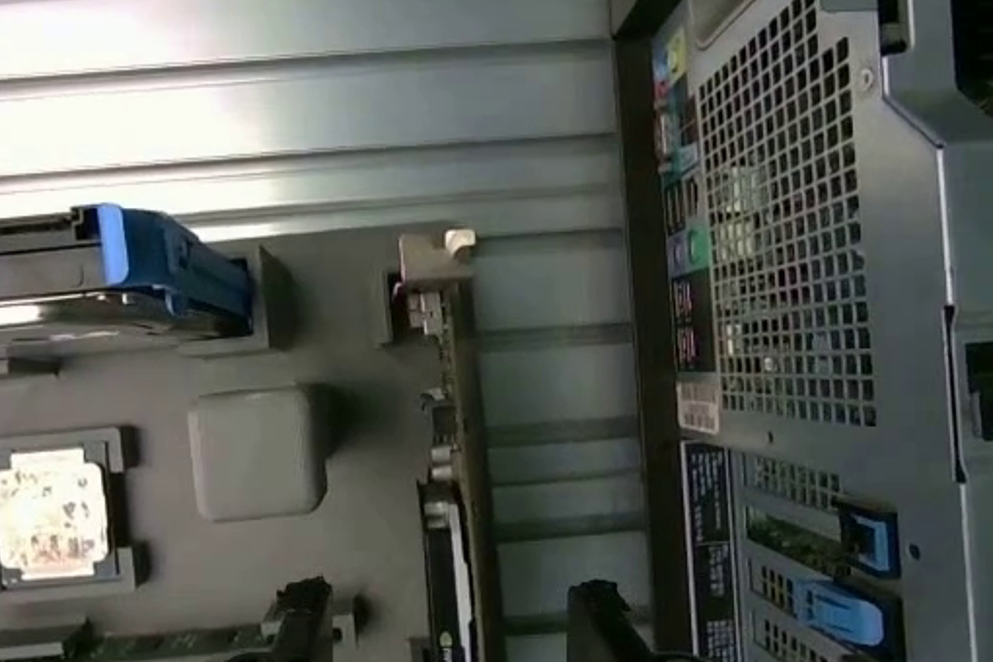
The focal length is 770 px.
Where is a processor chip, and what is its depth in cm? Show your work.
Location: (51, 514)
Endpoints: (46, 452), (54, 576)
Span in pixels = sqrt((54 - 46)^2 + (576 - 452)^2) = 124 px
Actual span ≈ 4.8 cm
Depth = focal length * actual span / span in pixels = 770 * 4.8 / 124 = 29.8 cm
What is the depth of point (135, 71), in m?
0.313
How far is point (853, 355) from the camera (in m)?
0.184
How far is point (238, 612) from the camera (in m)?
0.312
